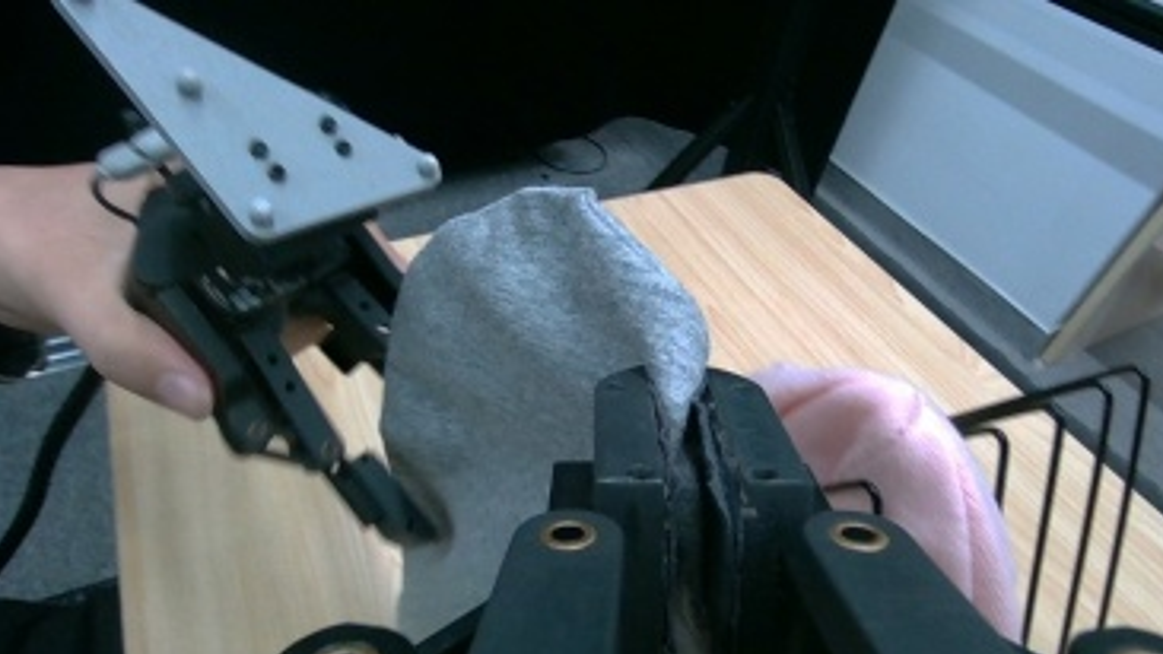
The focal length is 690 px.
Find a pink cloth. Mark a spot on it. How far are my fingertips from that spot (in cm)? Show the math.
Where the fingertips would meet: pixel (669, 421), depth: about 11.2 cm
Pink cloth: pixel (872, 433), depth: about 22.2 cm
Forward = object depth - fingertip depth = 22.2 - 11.2 = 11.0 cm
Right of the fingertips: about 7.4 cm
Down from the fingertips: about 1.1 cm
Distance = sqrt(forward^2 + right^2 + down^2) = sqrt(11.0^2 + 7.4^2 + 1.1^2) = 13.3 cm
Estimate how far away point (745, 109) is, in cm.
155.1
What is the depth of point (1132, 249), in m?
1.268
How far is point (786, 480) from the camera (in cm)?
7.9
